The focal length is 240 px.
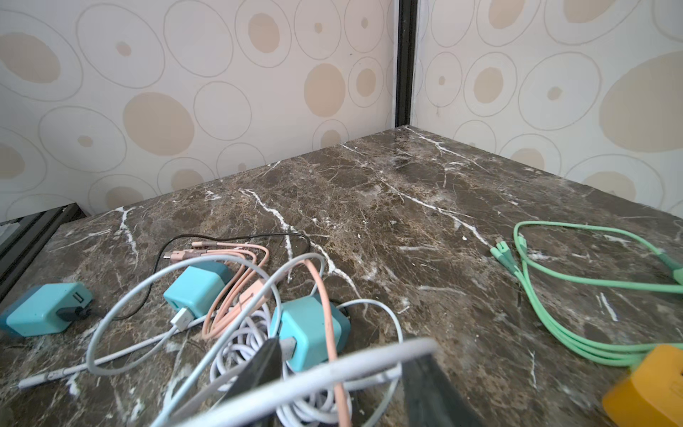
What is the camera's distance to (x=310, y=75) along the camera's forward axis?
1.720 feet

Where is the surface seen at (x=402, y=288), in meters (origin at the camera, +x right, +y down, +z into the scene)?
(0.058, 0.070, 0.229)

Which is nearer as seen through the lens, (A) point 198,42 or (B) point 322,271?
(B) point 322,271

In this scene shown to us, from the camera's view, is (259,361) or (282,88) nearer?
(259,361)

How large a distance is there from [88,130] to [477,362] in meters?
0.61

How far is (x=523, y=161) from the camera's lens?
1.432 ft

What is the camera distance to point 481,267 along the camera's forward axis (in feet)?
0.79

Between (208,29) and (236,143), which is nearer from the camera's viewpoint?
(208,29)

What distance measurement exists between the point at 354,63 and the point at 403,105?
0.553 feet

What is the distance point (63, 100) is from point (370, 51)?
568 millimetres

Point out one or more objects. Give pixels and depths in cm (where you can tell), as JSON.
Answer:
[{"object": "white cable", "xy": [295, 384]}, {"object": "teal charger", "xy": [314, 329], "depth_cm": 16.4}]

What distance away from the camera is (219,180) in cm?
45.5

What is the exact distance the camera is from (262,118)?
51.6 centimetres

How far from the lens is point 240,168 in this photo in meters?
0.54

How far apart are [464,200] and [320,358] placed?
273 millimetres

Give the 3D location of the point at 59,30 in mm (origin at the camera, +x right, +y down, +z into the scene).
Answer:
(-400, -240, 339)

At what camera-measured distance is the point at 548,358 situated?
0.17m

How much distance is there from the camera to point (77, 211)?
1.405 ft
